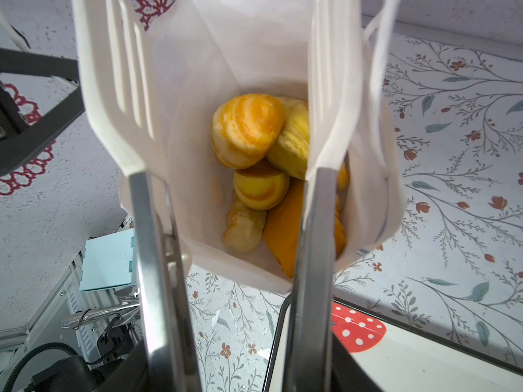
Seen from the wrist camera, the cream strawberry tray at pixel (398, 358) is offset from the fingertips by 19.2 cm right.
The forward offset of the cream strawberry tray from the gripper's fingertips along the tool axis is 8.7 cm.
